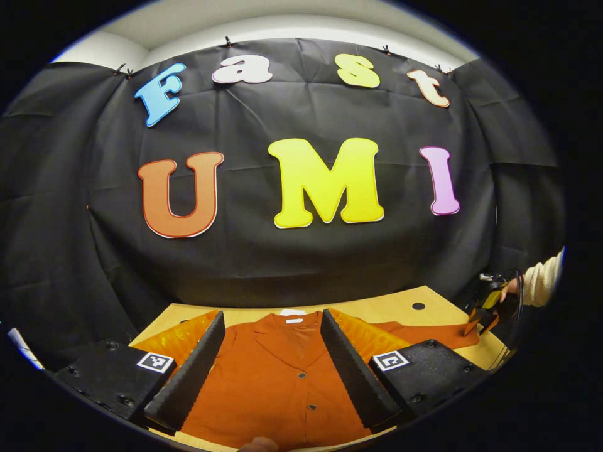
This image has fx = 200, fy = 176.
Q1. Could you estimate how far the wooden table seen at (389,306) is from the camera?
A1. 60.7 centimeters.

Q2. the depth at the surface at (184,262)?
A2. 55.7 centimeters.

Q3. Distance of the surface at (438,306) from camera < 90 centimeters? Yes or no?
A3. Yes.

